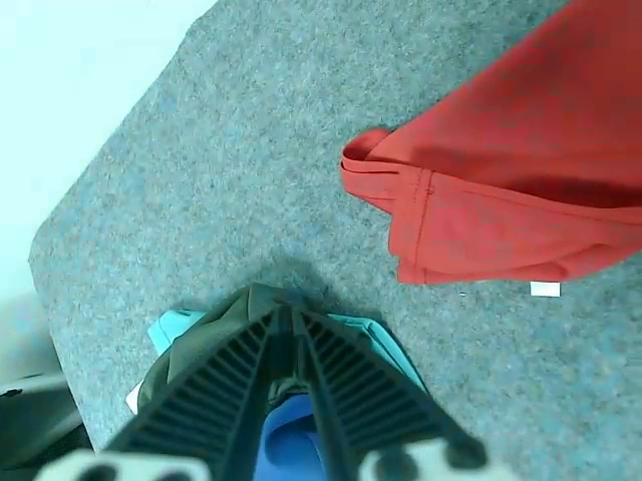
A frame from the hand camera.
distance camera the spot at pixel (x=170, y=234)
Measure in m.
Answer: Estimated at 0.407 m.
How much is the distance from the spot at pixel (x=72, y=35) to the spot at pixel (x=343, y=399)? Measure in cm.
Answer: Close to 37.9 cm.
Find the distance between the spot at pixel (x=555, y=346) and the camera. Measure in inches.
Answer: Depth: 9.7 in.
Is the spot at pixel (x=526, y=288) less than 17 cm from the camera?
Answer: no
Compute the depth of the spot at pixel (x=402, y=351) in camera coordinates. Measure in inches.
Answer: The camera is 11.5 in from the spot at pixel (x=402, y=351).
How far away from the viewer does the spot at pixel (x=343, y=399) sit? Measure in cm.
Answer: It's roughly 9.3 cm from the lens.
